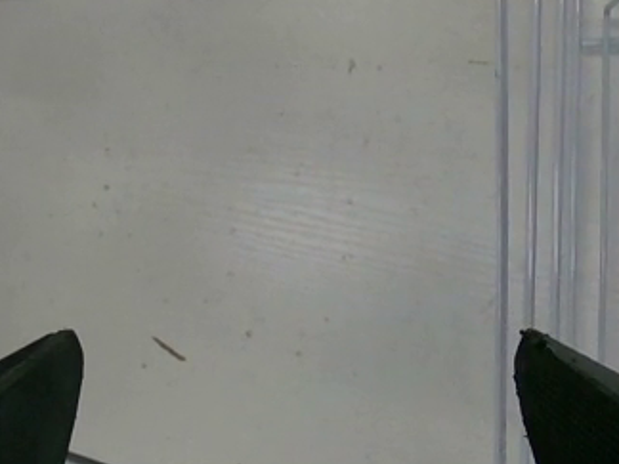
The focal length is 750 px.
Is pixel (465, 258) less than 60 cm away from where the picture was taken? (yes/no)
Yes
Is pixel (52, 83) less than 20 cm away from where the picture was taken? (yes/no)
No
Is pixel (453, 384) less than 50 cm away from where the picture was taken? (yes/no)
Yes
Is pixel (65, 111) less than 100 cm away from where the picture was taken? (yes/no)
Yes
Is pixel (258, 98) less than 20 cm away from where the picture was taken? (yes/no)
No
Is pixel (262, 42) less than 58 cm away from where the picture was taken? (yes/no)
Yes
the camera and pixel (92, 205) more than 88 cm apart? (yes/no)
No
